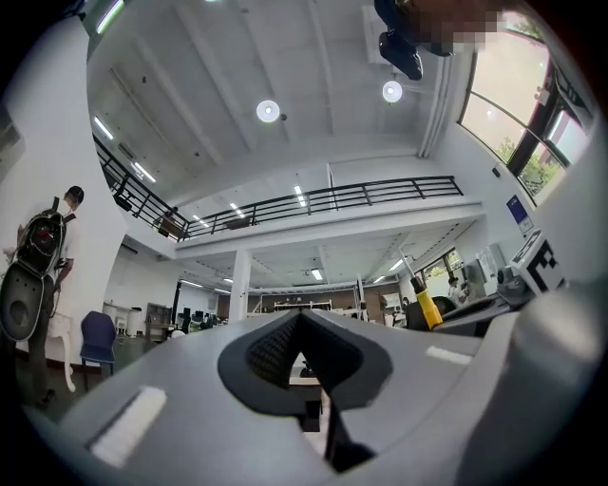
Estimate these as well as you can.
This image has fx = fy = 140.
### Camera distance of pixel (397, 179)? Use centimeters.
291.0 centimeters or so.

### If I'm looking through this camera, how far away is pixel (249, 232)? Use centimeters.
288.0 centimeters from the camera.

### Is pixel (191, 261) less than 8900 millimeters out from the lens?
Yes

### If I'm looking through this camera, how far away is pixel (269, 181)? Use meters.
6.101 meters or so.

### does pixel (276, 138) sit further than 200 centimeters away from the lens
Yes

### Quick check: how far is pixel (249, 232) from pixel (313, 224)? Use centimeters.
It comes to 134.4 centimeters.

